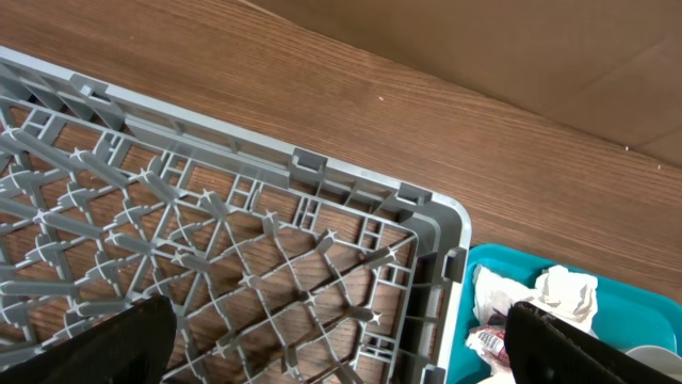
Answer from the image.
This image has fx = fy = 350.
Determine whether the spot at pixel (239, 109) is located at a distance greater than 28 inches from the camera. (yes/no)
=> no
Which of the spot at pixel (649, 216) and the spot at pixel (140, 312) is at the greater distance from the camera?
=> the spot at pixel (649, 216)
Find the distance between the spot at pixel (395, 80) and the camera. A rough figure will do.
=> 18 inches
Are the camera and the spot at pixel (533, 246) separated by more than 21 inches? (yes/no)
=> no
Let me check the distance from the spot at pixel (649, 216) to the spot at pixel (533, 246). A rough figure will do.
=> 7 inches
